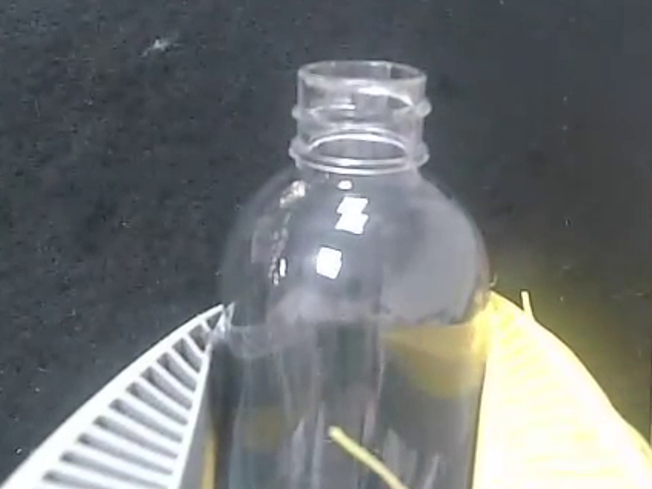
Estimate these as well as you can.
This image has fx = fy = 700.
Question: Could you estimate how far the spot at pixel (394,63) is from the camera? Report lengths in inches. Return JSON.
Answer: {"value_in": 11.5}

Question: In this photo, does the spot at pixel (45,419) lie less than 6 inches from the point the shot was taken from? Return JSON.
Answer: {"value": false}

Question: Distance from the spot at pixel (565,220) to the spot at pixel (548,122)? Report lengths in inches. Return JSON.
Answer: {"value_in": 2.0}

Question: Estimate how far from the lens the spot at pixel (479,86) is. Report lengths in inches. Return JSON.
Answer: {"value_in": 11.5}

Question: The spot at pixel (582,117) is how far from the camera? Report lengths in inches. Return JSON.
Answer: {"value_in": 11.6}

